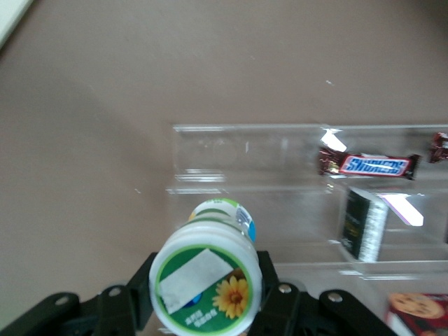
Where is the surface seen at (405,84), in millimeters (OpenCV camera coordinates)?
(277, -130, 414)

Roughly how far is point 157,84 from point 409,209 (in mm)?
448

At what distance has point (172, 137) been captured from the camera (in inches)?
16.71

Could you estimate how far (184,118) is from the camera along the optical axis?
42.0cm

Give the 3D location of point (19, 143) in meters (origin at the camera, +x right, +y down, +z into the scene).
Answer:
(-0.331, -0.040, 0.425)

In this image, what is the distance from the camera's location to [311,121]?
42.2 centimetres

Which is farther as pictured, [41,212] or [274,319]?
[41,212]

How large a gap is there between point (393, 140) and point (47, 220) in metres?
0.58

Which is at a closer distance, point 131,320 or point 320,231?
point 131,320

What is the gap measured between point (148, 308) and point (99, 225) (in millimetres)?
372

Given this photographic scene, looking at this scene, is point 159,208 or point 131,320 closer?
point 131,320

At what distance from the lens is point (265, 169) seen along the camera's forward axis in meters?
0.43

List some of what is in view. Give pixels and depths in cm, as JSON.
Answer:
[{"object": "small white green-lidded gum bottle", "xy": [206, 284], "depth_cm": 12.3}]

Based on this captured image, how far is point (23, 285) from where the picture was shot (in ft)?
1.52

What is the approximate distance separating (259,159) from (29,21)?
40.2 centimetres

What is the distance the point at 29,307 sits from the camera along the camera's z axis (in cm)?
46.8

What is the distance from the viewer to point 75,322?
9.5 cm

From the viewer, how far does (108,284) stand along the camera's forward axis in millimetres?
463
